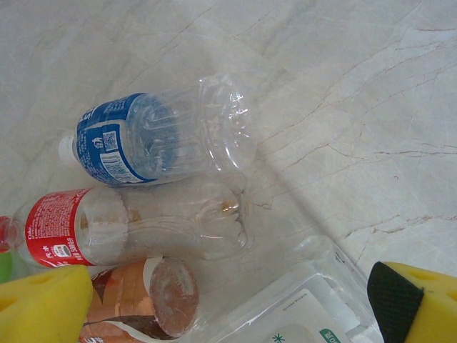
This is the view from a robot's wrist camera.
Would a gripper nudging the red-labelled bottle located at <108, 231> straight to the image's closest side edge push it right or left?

Left

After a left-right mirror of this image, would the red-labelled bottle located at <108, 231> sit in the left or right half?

Right

